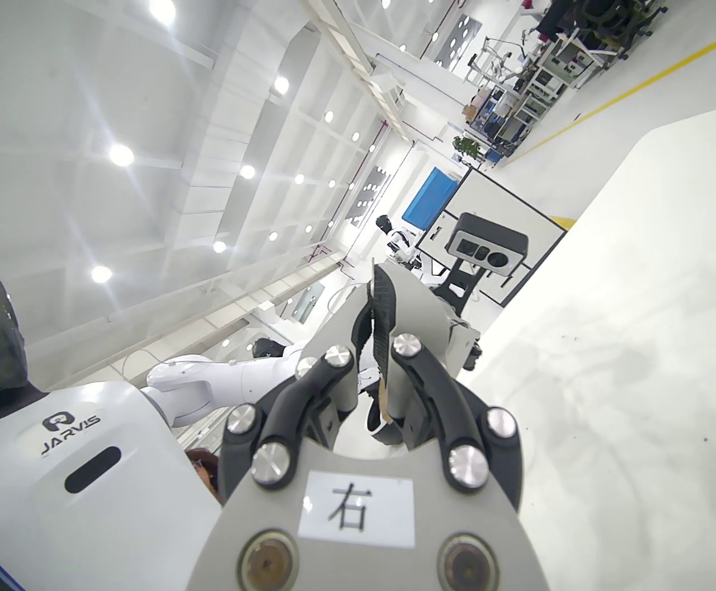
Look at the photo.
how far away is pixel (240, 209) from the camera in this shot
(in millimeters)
4434 mm
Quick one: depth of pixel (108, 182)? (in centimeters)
262.3 cm
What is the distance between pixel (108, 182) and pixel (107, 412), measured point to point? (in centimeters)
349.7 cm
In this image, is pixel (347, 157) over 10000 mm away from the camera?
No
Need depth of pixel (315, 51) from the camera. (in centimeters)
389.4 cm
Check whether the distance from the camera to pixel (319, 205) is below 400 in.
Yes
